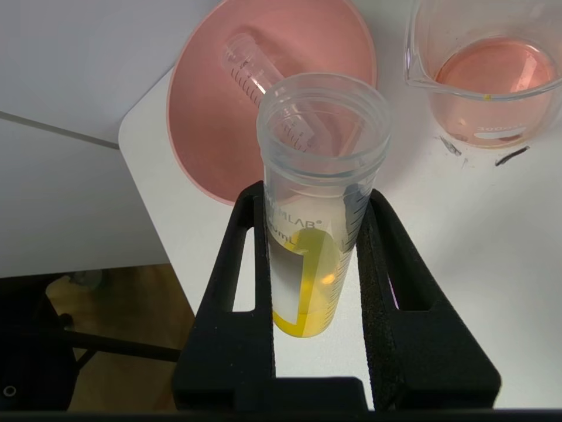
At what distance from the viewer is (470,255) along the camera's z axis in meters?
0.25

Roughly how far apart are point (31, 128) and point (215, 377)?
0.36m

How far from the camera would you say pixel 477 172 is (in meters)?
0.25

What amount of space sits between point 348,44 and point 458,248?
0.505 ft

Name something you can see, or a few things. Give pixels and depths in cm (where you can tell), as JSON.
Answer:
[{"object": "emptied clear tube", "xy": [260, 75]}, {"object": "pink bowl", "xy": [213, 118], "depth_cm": 29.6}]

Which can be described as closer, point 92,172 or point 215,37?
point 215,37

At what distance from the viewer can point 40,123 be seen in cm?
34.2

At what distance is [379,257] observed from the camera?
9.6cm

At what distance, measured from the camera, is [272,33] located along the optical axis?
0.28m

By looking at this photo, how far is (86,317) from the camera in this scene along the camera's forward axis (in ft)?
4.82

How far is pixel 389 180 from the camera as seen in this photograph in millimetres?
278

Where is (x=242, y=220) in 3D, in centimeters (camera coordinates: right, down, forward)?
(-1.2, 0.3, 11.7)

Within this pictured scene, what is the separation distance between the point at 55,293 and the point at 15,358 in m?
0.87

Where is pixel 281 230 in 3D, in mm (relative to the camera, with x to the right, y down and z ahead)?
(0, 6, 112)

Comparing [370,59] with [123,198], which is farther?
[123,198]

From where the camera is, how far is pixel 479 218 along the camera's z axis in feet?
0.82

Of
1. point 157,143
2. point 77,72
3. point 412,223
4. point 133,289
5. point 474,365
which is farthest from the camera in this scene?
point 133,289

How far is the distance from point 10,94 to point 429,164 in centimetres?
33.1
